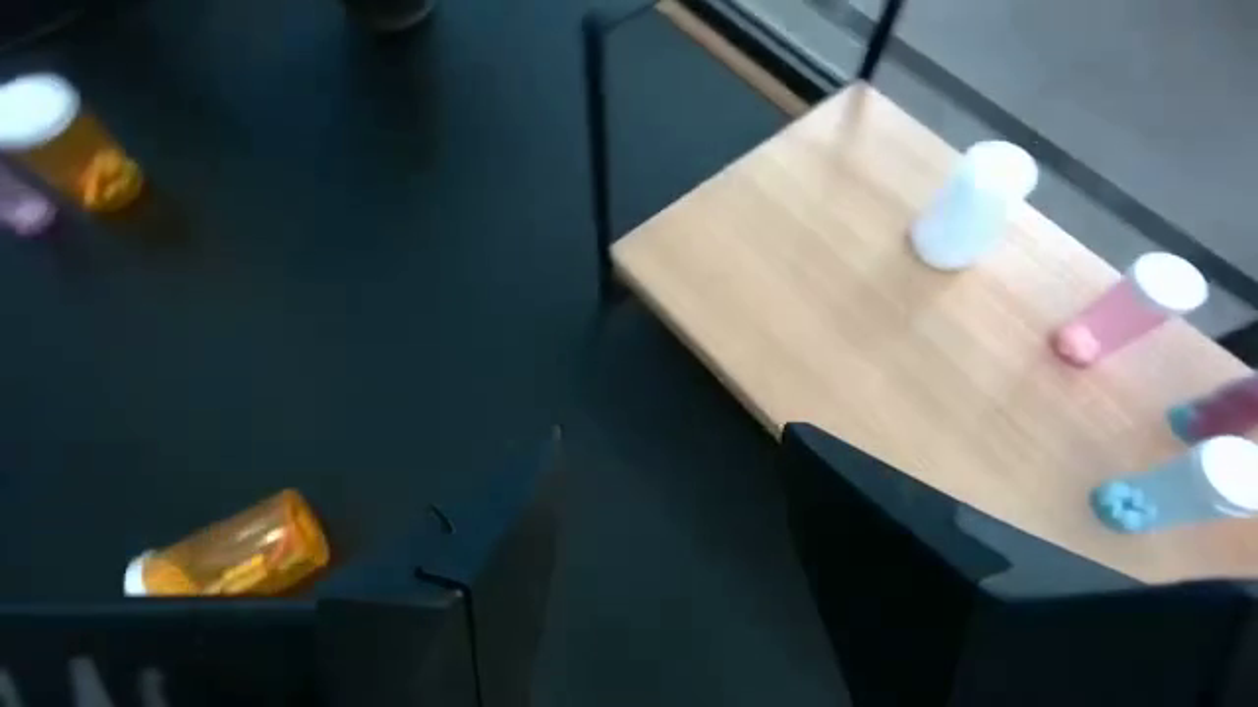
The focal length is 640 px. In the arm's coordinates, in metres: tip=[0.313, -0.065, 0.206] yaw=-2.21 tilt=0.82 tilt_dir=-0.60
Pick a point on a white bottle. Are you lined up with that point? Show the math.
White bottle: pixel (968, 207)
Going straight down, the gripper lands at: (666, 591)
Error right in the picture ≈ 0.139 m
Error up in the picture ≈ 0.156 m
Picture right, in the arm's axes = (cos(yaw), sin(yaw)) = (cos(-2.21), sin(-2.21)) = (-0.597, -0.803)
Picture up, in the arm's axes = (-sin(yaw), cos(yaw)) = (0.803, -0.597)
Move = error right × picture right + error up × picture up = 0.139 × (-0.597, -0.803) + 0.156 × (0.803, -0.597) = (0.042, -0.205) m
Target = tip + move = (0.313, -0.065) + (0.042, -0.205) = (0.355, -0.270) m
Distance to move = √(0.042² + (-0.205)²) = 0.209 m
Lined up (within 0.02 m)? 0.209 ≥ 0.02, so no
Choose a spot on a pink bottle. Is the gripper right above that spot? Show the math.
Pink bottle: pixel (1121, 313)
Going straight down, the gripper lands at: (666, 591)
Error right in the picture ≈ 0.193 m
Error up in the picture ≈ 0.102 m
Picture right, in the arm's axes = (cos(yaw), sin(yaw)) = (cos(-2.21), sin(-2.21)) = (-0.597, -0.803)
Picture up, in the arm's axes = (-sin(yaw), cos(yaw)) = (0.803, -0.597)
Move = error right × picture right + error up × picture up = 0.193 × (-0.597, -0.803) + 0.102 × (0.803, -0.597) = (-0.033, -0.216) m
Target = tip + move = (0.313, -0.065) + (-0.033, -0.216) = (0.280, -0.281) m
Distance to move = √((-0.033)² + (-0.216)²) = 0.219 m
Lined up (within 0.02 m)? 0.219 ≥ 0.02, so no
